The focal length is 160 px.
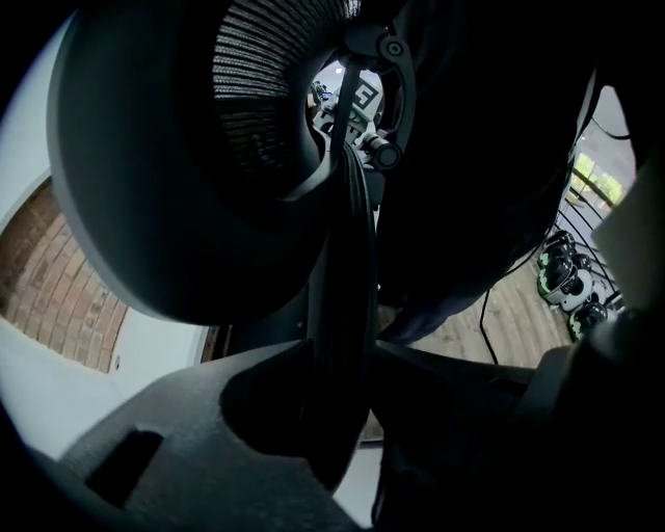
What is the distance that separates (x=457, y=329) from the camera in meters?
0.884

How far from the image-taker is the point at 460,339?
2.752 ft

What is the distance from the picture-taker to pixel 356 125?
0.271 metres
